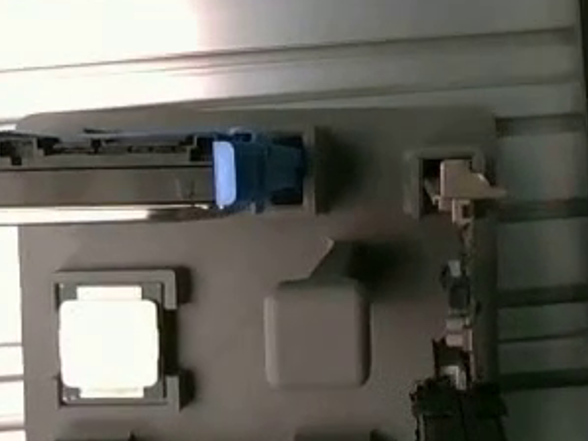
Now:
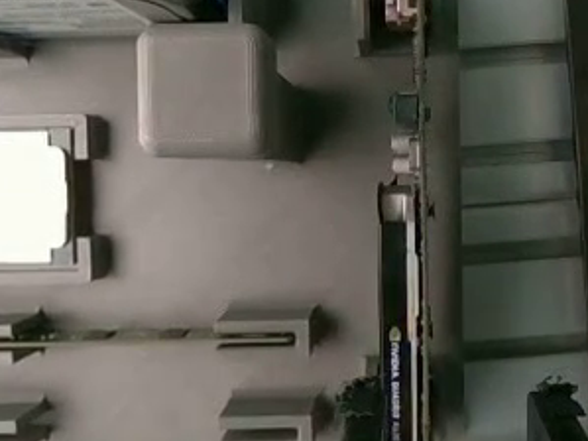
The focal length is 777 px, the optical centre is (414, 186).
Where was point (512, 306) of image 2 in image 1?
[541, 425]
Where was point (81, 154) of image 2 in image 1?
[170, 305]
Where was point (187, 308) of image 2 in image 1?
[260, 432]
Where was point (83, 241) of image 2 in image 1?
[172, 379]
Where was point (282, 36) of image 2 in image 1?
[344, 199]
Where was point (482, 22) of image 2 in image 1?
[517, 181]
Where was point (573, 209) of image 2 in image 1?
out of view
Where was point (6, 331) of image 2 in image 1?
out of view
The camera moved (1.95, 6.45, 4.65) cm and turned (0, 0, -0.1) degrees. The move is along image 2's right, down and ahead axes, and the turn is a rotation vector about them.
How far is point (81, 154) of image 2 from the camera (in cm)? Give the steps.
Match in image 1: (170, 305)
Lens distortion: small
With the camera's turn undone = (170, 305) rotated by (0, 0, 0.1) degrees = (170, 305)
Disparity in y = 305 - 154 = 151 px
Pixels from centre = 305 - 186 = 119 px
Depth = (focal length × move down - pixels from centre × move ahead) / disparity = (777 × 6.45 - 119 × 4.65) / 151 = (5011.65 - 553.35) / 151 = 4458.3 / 151 = 29.5 cm
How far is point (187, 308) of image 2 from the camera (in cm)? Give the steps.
Match in image 1: (260, 432)
Lens distortion: small
With the camera's turn undone = (260, 432) rotated by (0, 0, 0.1) degrees = (260, 432)
Disparity in y = 432 - 308 = 124 px
Pixels from centre = 432 - 186 = 246 px
Depth = (focal length × move down - pixels from centre × move ahead) / disparity = (777 × 6.45 - 246 × 4.65) / 124 = (5011.65 - 1143.9) / 124 = 3867.75 / 124 = 31.2 cm
